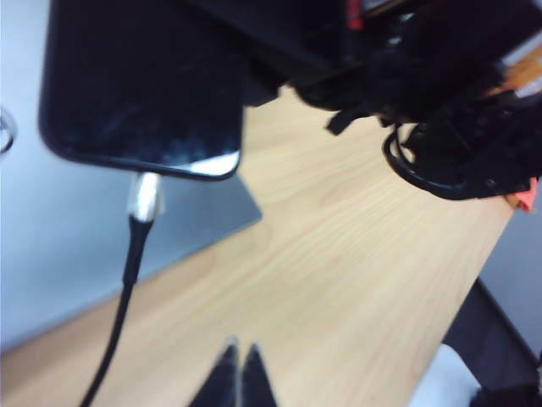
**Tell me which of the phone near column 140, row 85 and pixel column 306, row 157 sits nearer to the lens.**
phone near column 140, row 85

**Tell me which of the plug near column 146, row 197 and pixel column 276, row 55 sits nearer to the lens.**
plug near column 146, row 197

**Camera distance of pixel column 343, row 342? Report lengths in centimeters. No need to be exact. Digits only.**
33

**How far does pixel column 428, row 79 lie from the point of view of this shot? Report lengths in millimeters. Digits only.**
198

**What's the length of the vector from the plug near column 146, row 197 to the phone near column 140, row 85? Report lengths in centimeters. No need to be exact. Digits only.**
4

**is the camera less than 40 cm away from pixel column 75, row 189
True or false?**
true

